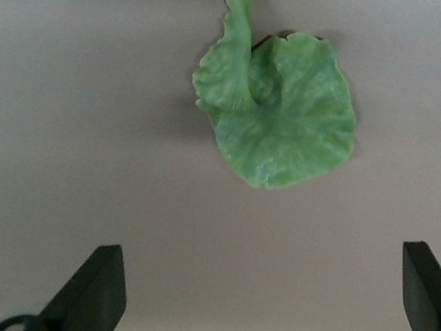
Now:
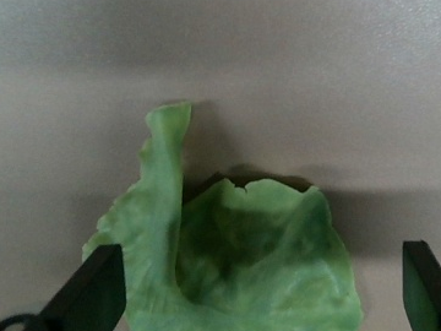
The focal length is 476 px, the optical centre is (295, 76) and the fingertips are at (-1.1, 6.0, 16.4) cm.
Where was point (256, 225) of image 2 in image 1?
[293, 62]
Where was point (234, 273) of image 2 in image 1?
[280, 90]
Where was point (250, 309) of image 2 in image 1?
[289, 114]
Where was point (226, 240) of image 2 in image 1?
[276, 70]
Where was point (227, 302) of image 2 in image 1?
[276, 107]
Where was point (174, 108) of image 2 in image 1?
out of view
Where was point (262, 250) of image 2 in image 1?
[297, 77]
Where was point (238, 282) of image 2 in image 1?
[282, 96]
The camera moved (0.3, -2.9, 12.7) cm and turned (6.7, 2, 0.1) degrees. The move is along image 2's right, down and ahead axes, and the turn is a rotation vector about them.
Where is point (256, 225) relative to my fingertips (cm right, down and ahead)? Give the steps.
Same point in image 1: (293, 62)
Lens distortion: small
With the camera's turn undone = (293, 62) rotated by (-6.7, -2, -0.1) degrees = (276, 118)
Shift in y = 118 - 225 = -107 px
Pixels from centre = 118 - 76 = 42 px
Depth = (focal length * move down - pixels from centre * move ahead) / shift = (476 * (-2.9) - 42 * 12.7) / (-107) = (-1380.4 - 533.4) / (-107) = -1913.8 / (-107) = 17.9 cm
Right of the camera = (x - centre x) * depth / focal length = (256 - 295) * 17.9 / 476 = -1.5 cm
Down from the camera = (y - centre y) * depth / focal length = (225 - 76) * 17.9 / 476 = 5.6 cm
Offset = (right, down, depth) - fingertips = (-1.5, 5.6, 17.9) - (-1.1, 6.0, 16.4) = (-0.4, -0.4, 1.5) cm
Between the fingers? no
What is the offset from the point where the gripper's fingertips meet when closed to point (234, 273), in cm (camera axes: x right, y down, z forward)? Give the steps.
Same point in image 1: (280, 90)
Lens distortion: small
With the camera's turn undone = (280, 90) rotated by (-6.7, -2, -0.1) degrees = (263, 146)
Shift in y = 146 - 273 = -127 px
Pixels from centre = 146 - 76 = 70 px
Depth = (focal length * move down - pixels from centre * move ahead) / shift = (476 * (-2.9) - 70 * 12.7) / (-127) = (-1380.4 - 889) / (-127) = -2269.4 / (-127) = 17.9 cm
Right of the camera = (x - centre x) * depth / focal length = (234 - 295) * 17.9 / 476 = -2.3 cm
Down from the camera = (y - centre y) * depth / focal length = (273 - 76) * 17.9 / 476 = 7.4 cm
Offset = (right, down, depth) - fingertips = (-2.3, 7.4, 17.9) - (-1.1, 6.0, 16.4) = (-1.2, 1.4, 1.5) cm
Between the fingers? maybe
